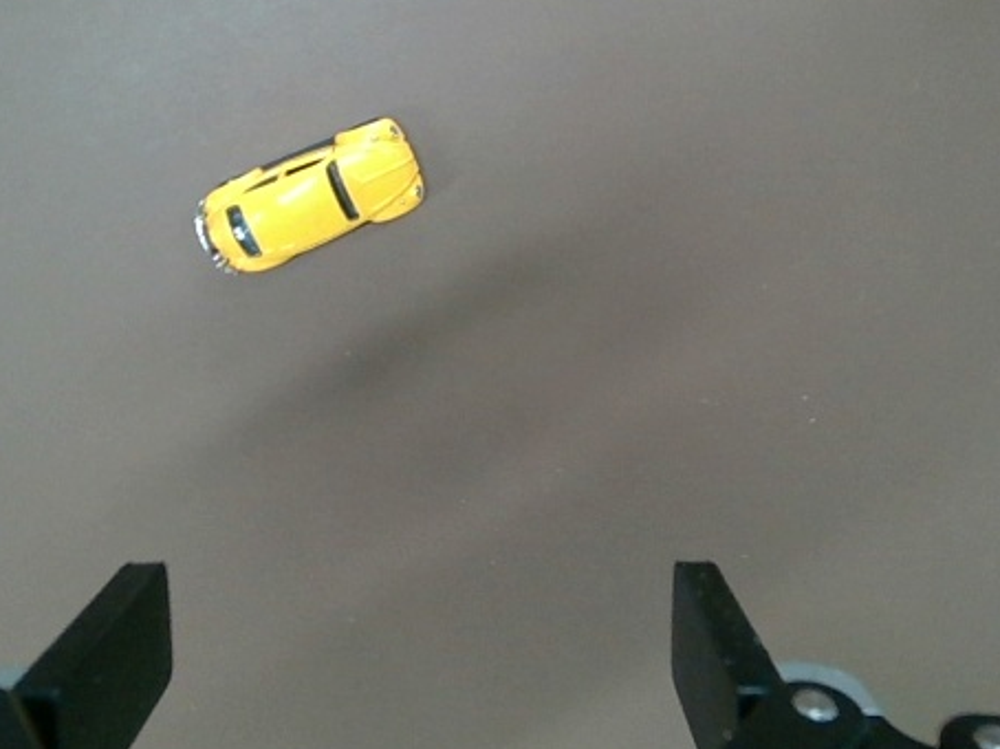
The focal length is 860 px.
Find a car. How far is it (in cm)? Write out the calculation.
Pixel: (313, 197)
Endpoints: (200, 243), (415, 157)
Span in pixels = √((415 - 200)² + (243 - 157)²) = 232 px
Real span ≈ 11.3 cm
Depth = focal length × real span / span in pixels = 860 × 11.3 / 232 = 41.9 cm
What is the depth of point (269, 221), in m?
0.392
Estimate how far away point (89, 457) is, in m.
0.439
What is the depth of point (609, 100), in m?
0.435
